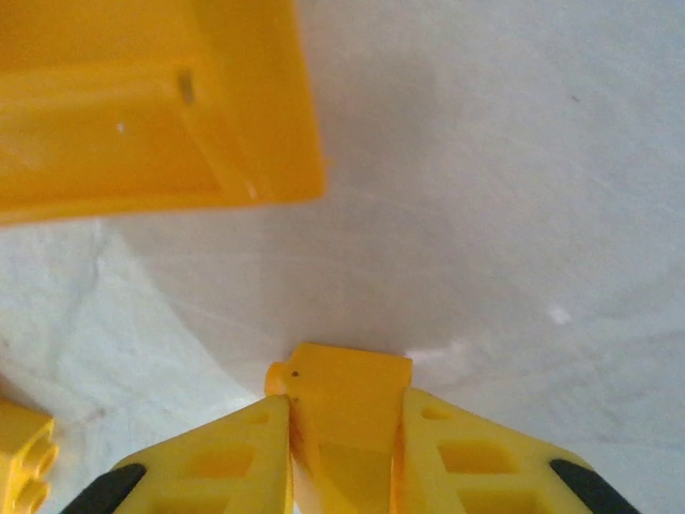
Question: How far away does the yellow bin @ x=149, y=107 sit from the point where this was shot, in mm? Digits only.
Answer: 86

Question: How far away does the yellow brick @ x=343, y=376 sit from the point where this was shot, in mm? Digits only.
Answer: 96

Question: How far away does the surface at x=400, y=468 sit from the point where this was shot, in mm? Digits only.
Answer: 77

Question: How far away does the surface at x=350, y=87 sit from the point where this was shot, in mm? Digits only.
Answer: 89

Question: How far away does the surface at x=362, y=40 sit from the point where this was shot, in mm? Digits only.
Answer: 86

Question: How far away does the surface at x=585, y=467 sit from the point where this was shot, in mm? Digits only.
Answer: 61

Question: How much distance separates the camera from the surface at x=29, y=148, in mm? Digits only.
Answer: 90

